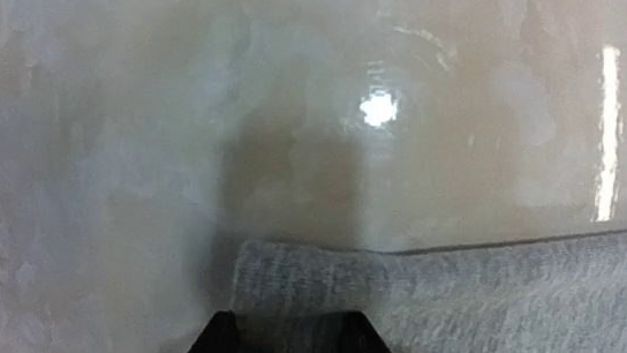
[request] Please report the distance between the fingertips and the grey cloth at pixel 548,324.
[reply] The gap is 7.6 cm.
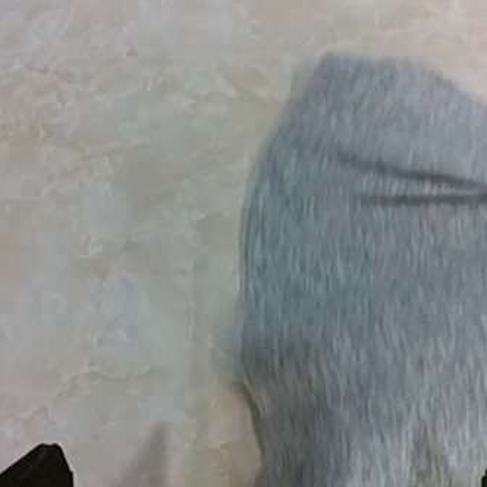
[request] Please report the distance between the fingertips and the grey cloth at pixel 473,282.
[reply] The gap is 14.1 cm.
